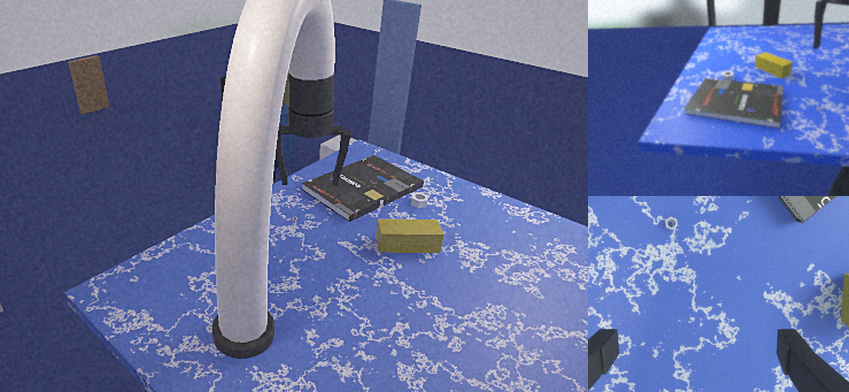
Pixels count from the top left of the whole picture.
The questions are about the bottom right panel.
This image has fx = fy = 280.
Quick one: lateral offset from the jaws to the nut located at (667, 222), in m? From here, 0.032 m left.
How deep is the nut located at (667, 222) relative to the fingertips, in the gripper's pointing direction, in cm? 11.0 cm more.
